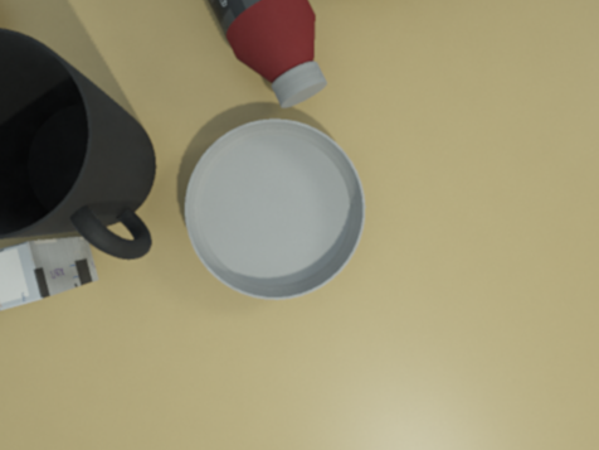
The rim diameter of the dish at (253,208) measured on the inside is 0.105m.
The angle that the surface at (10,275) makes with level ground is 0 degrees.
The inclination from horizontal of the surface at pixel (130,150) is 88 degrees.
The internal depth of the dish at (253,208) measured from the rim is 0.015m.
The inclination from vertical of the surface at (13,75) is 1 degree.
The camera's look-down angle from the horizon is 87 degrees.
